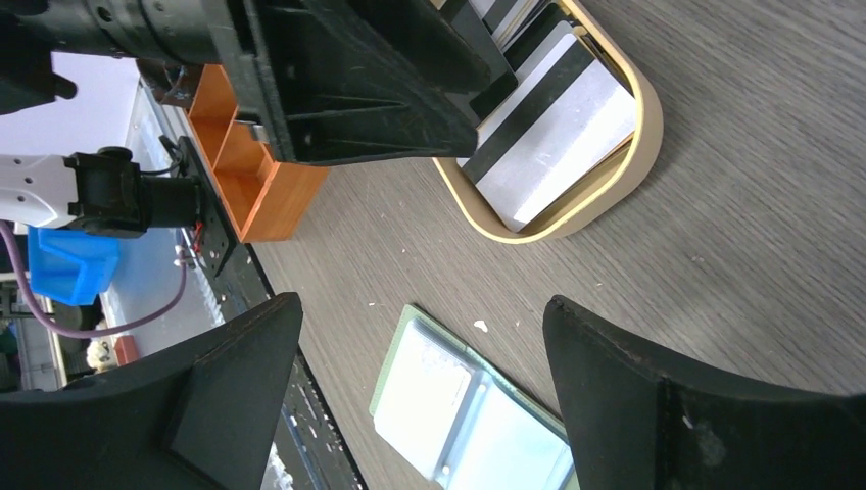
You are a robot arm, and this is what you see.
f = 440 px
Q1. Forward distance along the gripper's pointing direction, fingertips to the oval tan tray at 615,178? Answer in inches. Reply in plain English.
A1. That'd be 2.3 in.

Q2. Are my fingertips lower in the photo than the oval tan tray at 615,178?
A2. Yes.

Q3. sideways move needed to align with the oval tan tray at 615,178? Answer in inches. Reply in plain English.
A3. 3.2 in right, more or less.

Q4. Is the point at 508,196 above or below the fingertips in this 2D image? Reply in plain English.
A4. In the 2D image, the point at 508,196 is above the fingertips.

